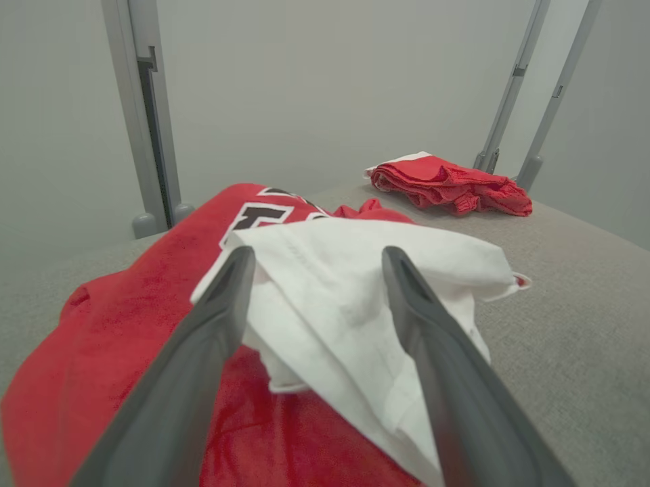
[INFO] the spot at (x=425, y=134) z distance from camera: 91.4 cm
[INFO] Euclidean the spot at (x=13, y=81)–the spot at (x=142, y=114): 15.3 cm
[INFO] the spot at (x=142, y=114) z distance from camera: 49.8 cm
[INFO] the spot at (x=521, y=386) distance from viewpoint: 20.9 cm
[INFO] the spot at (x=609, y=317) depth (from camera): 27.5 cm
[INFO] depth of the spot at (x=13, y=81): 38.7 cm
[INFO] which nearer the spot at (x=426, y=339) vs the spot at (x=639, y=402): the spot at (x=426, y=339)
